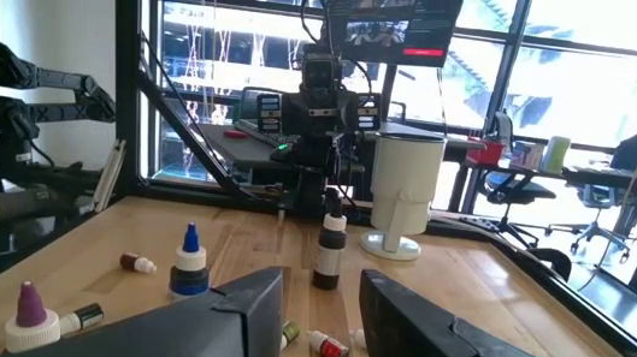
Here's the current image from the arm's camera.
[request] How far is the small bottle near [325, 344] from the end of the gripper fingers (mm)? Leave out the unit.
[reply] 286
